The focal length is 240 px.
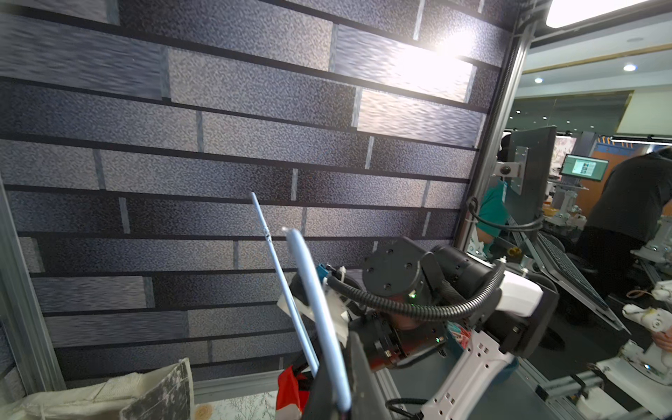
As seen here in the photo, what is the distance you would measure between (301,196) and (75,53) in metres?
0.43

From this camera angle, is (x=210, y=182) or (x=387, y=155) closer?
(x=210, y=182)

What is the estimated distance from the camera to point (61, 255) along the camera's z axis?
46.1 cm

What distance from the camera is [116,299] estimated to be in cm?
51.6

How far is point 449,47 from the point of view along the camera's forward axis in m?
0.54

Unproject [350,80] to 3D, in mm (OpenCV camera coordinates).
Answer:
(23, -250, 492)

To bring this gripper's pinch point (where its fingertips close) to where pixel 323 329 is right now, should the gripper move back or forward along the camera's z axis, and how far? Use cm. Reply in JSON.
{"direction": "back", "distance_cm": 3.2}

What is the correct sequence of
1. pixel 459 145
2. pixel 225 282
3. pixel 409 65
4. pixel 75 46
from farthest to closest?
pixel 459 145 → pixel 225 282 → pixel 409 65 → pixel 75 46

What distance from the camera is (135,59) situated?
395mm

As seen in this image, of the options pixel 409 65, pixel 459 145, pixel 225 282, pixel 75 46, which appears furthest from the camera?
pixel 459 145

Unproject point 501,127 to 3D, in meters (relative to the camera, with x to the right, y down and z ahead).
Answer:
(0.419, -0.197, 0.612)

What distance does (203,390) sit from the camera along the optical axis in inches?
23.62

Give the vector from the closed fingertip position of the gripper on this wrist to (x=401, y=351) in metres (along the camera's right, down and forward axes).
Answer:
(0.067, 0.095, 0.163)

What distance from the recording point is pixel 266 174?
0.51 metres

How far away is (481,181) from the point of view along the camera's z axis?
64.4 cm

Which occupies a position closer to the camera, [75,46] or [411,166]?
[75,46]

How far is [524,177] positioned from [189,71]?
2.505 feet

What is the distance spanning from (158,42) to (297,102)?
24.1 centimetres

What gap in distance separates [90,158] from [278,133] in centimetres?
33.4

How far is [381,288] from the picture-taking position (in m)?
0.22

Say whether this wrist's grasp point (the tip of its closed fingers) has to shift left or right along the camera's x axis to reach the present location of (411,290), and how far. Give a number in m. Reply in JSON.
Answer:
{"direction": "right", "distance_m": 0.062}

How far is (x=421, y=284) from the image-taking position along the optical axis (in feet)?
0.71

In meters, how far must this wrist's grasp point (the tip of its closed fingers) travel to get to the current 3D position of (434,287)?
0.16

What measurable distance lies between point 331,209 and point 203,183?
0.918 feet

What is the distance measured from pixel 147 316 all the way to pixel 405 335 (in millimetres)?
606

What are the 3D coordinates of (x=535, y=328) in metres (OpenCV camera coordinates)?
(0.310, 0.179, 0.375)

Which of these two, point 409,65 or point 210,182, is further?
point 409,65
